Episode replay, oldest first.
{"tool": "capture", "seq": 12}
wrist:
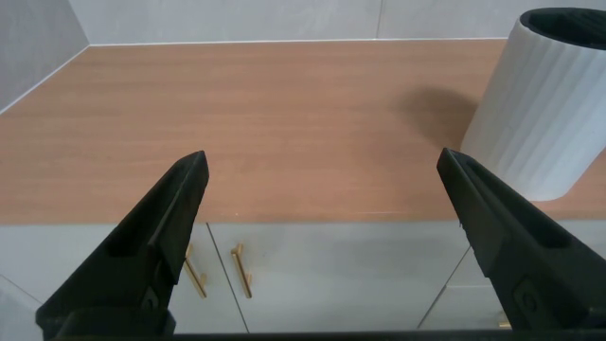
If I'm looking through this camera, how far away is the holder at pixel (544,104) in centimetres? 34.0 cm
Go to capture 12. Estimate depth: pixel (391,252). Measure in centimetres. 49.3 cm
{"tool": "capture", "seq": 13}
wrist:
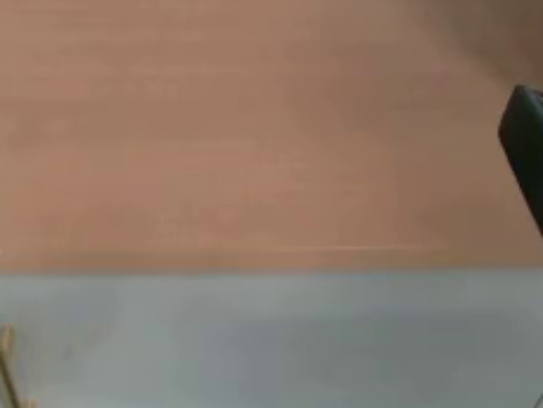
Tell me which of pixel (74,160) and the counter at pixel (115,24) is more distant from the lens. The counter at pixel (115,24)
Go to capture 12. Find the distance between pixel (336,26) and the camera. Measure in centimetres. 83.9 cm
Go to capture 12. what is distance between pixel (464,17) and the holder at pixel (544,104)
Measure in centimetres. 61.0 cm
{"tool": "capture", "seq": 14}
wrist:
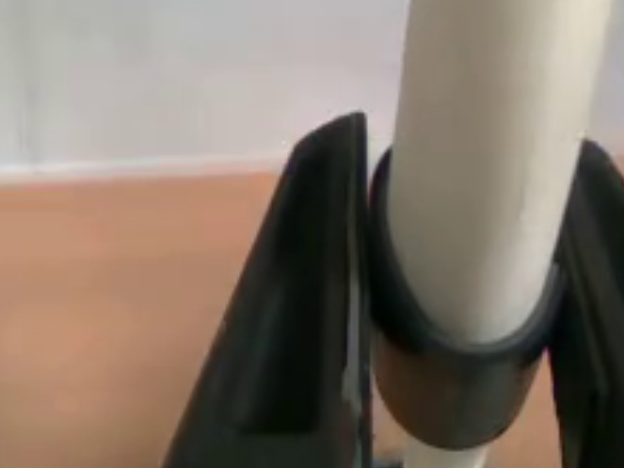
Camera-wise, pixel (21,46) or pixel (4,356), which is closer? Pixel (4,356)
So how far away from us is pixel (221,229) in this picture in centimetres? 75.6 cm
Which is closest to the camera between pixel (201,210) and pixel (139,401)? Pixel (139,401)
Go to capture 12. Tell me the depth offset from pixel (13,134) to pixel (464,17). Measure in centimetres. 26.9 cm
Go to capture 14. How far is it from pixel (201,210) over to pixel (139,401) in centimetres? 20.2 cm
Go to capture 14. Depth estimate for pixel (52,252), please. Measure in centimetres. 71.0 cm
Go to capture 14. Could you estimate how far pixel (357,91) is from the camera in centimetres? 83.0 cm
